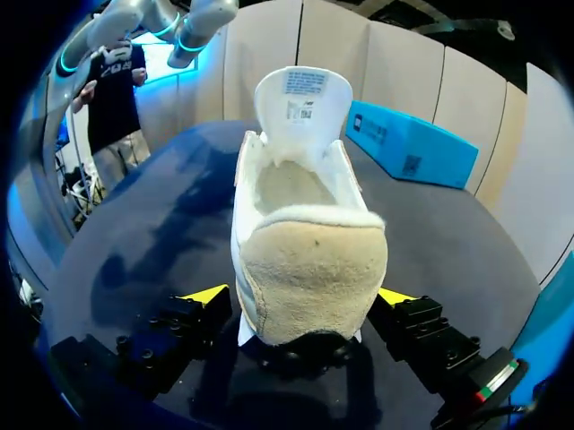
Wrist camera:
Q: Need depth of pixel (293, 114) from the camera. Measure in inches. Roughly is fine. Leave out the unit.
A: 6
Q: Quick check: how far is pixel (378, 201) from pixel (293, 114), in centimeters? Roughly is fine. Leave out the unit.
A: 21
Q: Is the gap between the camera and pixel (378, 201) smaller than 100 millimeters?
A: no
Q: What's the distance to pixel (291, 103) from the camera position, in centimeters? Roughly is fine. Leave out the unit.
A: 14
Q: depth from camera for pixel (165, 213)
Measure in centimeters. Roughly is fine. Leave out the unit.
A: 22
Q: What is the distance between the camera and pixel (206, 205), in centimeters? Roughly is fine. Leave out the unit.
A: 25
